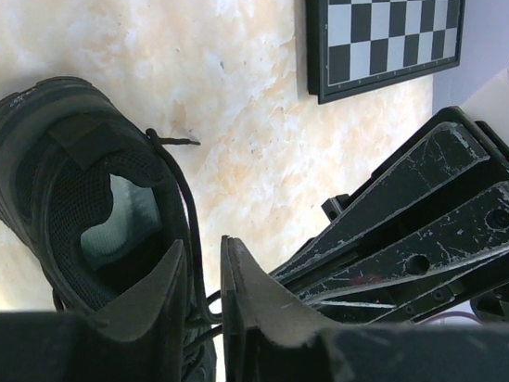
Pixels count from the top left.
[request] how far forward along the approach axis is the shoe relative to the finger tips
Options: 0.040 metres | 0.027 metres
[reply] 0.027 metres
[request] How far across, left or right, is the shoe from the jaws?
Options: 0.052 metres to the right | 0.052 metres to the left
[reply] 0.052 metres to the left
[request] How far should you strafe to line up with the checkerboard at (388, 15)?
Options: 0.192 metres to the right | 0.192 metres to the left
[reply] 0.192 metres to the right
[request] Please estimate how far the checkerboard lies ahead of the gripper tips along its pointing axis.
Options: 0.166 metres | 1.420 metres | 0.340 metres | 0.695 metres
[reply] 0.340 metres
